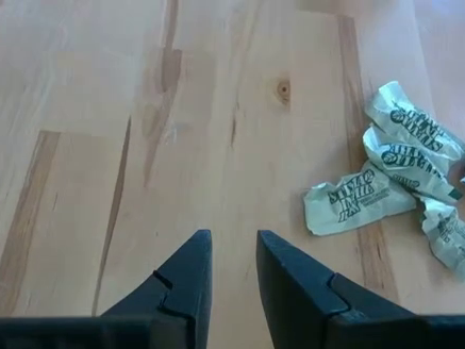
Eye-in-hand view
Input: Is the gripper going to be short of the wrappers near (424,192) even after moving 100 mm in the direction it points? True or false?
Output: False
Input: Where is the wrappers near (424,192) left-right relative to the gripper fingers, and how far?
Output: For the wrappers near (424,192): 3.8 in right.
